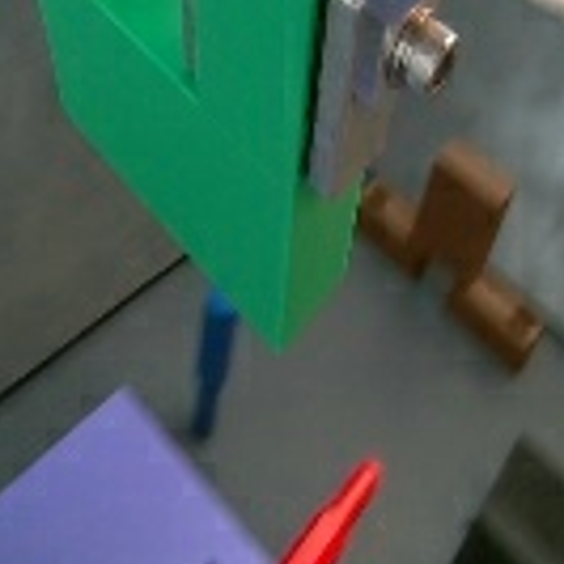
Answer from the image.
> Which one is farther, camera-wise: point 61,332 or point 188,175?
point 61,332
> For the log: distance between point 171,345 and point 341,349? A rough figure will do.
137 millimetres
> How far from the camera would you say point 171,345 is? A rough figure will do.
511 millimetres
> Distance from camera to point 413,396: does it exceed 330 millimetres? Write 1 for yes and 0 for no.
1
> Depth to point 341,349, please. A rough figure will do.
545 millimetres
